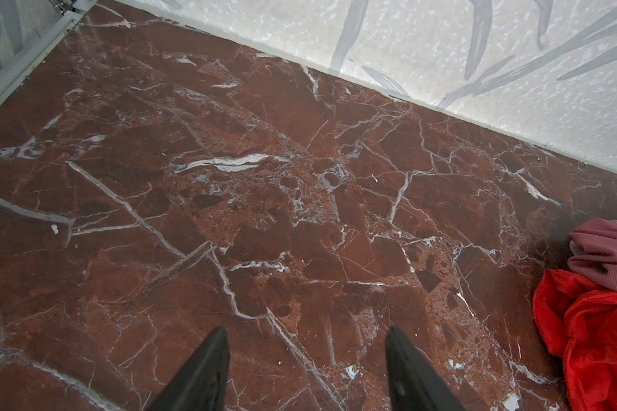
(1) how much left or right till im lined up with the red cloth near (602, 376)
(in m) Answer in JSON. Positive means right.
Solution: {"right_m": 0.318}
(2) up or down in the picture so the gripper points at the red cloth near (602, 376)
Answer in JSON.
Solution: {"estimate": "down"}
(3) Along the gripper's pointing direction, would the red cloth near (602, 376) lie beyond a 0.06 m advance? Answer in JSON.
Solution: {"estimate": true}
